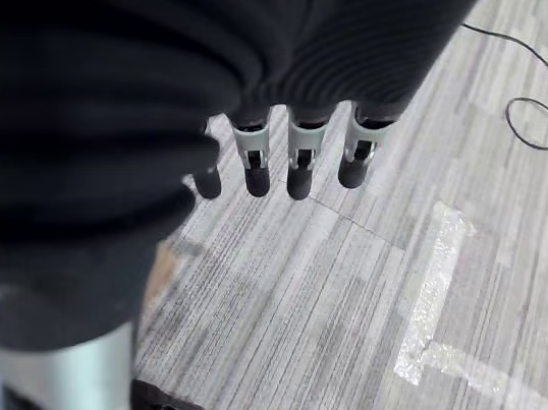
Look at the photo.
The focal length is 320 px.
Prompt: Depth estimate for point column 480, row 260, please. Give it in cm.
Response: around 68.7 cm

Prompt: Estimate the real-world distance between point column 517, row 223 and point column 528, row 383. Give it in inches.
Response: around 12.7 in

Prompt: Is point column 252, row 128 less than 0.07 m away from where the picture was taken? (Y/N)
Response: N

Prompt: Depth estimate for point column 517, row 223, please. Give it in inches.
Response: around 28.8 in

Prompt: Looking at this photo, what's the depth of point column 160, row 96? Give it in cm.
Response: around 6.0 cm

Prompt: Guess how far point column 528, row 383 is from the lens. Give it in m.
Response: around 0.639 m

